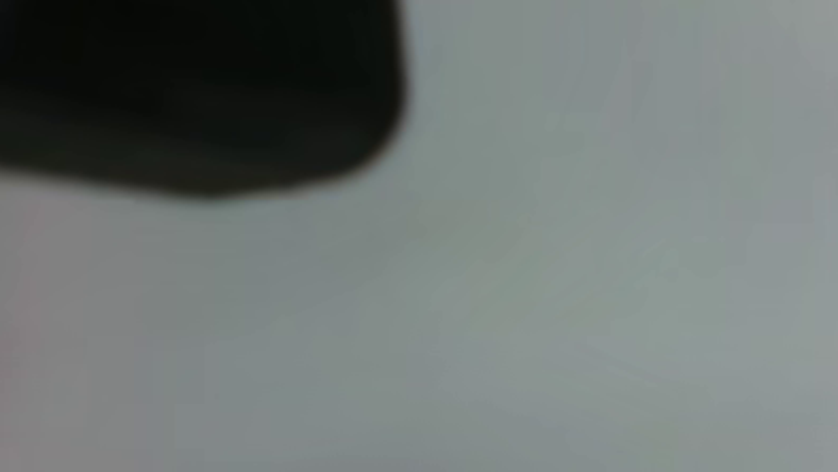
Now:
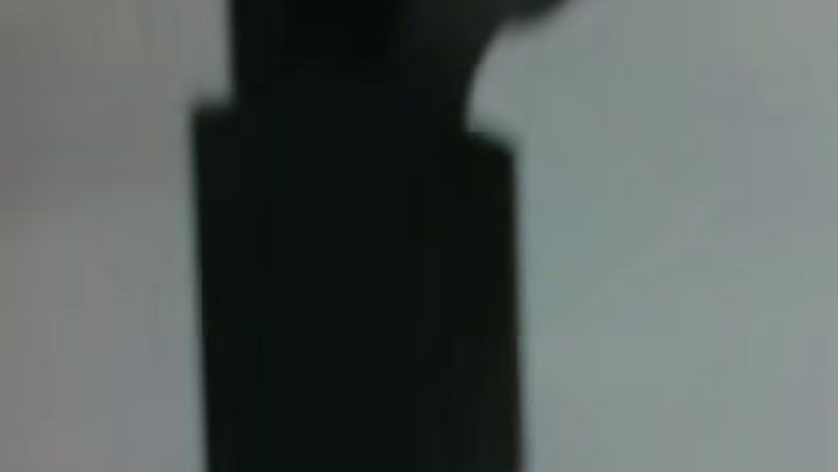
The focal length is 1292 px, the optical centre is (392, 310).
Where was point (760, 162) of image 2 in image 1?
[756, 22]
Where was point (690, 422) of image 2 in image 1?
[684, 300]
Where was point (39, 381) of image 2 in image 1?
out of view
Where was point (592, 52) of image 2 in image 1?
out of view
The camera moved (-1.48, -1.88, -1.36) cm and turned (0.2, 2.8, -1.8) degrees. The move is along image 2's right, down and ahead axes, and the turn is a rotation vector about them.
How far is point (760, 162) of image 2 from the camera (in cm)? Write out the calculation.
In image 1: (756, 22)
Lens distortion: small
Without the rotation = (756, 22) rotated by (-0.2, -2.8, 1.8) degrees = (697, 41)
Parallax in y = 41 − 162 = -121 px
Pixels from centre = 41 − 310 = -269 px
Depth = (focal length × move down − pixels from centre × move ahead) / parallax = (1292 × (-1.88) − (-269) × (-1.36)) / (-121) = (-2428.96 − 365.84) / (-121) = -2794.8 / (-121) = 23.1 cm
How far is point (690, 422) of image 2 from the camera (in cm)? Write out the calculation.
In image 1: (684, 300)
Lens distortion: small
Without the rotation = (684, 300) rotated by (-0.2, -2.8, 1.8) degrees = (618, 313)
Parallax in y = 313 − 422 = -109 px
Pixels from centre = 313 − 310 = 3 px
Depth = (focal length × move down − pixels from centre × move ahead) / parallax = (1292 × (-1.88) − 3 × (-1.36)) / (-109) = (-2428.96 − (-4.08)) / (-109) = -2424.88 / (-109) = 22.2 cm
